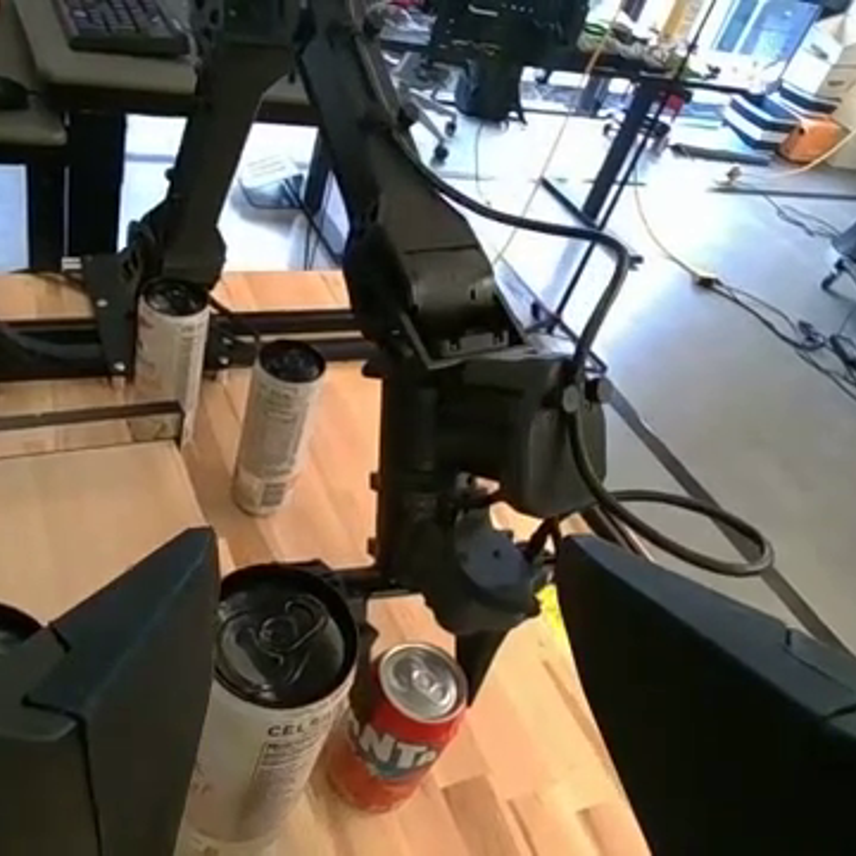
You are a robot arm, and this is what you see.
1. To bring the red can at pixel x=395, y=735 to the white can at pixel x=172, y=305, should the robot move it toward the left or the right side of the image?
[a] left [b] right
[a]
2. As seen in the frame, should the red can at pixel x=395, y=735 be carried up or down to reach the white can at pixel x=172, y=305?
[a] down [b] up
[b]
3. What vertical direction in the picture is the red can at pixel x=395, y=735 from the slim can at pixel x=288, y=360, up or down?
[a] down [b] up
[a]
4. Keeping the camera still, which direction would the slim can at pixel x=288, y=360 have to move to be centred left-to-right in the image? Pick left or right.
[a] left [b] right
[b]
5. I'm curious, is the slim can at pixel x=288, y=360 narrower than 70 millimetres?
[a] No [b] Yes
[b]
